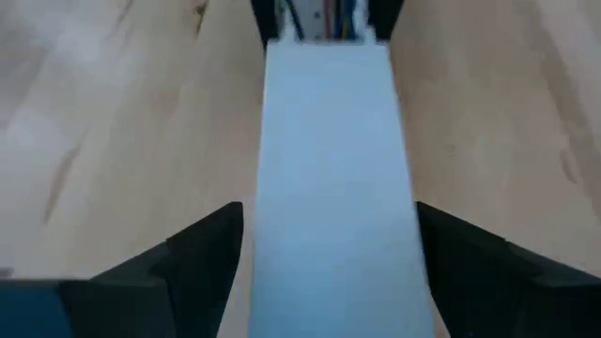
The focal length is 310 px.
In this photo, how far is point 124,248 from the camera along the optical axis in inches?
5.33

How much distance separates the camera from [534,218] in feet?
0.47

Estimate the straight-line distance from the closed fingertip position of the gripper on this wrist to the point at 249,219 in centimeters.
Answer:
4.7

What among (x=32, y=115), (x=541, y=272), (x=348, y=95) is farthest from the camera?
(x=32, y=115)

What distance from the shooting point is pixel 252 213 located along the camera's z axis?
0.14m

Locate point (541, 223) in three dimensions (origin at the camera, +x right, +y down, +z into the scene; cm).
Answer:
(11.6, 2.6, 14.4)

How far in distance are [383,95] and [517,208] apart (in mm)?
96

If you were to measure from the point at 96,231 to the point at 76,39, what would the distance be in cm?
13.1

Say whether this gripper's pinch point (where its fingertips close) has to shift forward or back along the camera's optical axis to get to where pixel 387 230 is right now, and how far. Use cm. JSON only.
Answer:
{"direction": "back", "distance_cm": 2.0}

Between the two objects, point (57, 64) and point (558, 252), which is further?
point (57, 64)

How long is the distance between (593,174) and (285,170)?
0.17 metres

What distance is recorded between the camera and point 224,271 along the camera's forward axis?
9.0 cm

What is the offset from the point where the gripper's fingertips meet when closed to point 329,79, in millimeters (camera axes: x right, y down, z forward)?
(1, -52, 3)

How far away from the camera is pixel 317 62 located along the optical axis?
0.378 ft

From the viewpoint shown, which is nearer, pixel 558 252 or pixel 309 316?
pixel 309 316

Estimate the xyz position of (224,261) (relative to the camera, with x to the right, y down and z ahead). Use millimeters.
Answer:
(-21, 27, 90)

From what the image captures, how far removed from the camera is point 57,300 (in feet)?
0.12

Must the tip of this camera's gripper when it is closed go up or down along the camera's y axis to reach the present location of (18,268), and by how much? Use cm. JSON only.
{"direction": "down", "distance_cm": 2.4}

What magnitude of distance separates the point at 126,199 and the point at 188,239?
0.09m

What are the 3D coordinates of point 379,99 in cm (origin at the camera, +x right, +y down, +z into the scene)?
(2.9, -2.5, 10.9)

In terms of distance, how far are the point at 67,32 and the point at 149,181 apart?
128mm

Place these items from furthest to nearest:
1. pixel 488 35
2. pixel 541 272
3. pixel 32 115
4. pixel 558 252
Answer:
pixel 488 35, pixel 32 115, pixel 558 252, pixel 541 272

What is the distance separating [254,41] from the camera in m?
0.19

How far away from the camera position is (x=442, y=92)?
0.18 metres

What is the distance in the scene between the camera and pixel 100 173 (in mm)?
151

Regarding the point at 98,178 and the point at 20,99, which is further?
the point at 20,99

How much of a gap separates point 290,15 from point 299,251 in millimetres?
93
